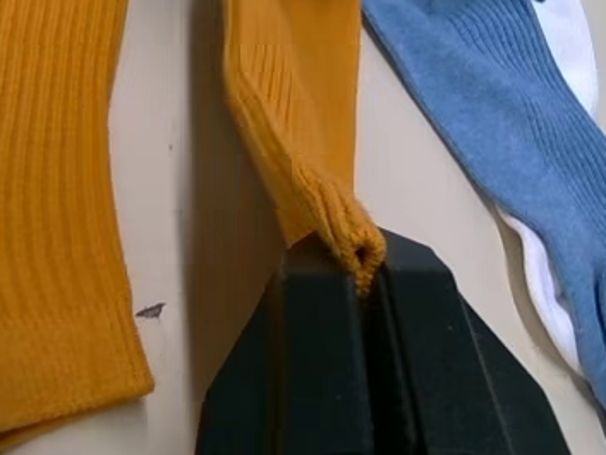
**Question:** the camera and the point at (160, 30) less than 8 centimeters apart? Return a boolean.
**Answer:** false

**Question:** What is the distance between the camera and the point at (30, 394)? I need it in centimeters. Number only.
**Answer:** 12.2

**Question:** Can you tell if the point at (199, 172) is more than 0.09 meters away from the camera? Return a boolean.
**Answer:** true

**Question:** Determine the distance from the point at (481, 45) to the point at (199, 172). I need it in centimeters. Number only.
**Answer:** 14.5

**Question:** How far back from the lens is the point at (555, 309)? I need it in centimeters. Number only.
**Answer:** 21.9

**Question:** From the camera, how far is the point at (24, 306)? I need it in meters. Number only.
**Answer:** 0.127

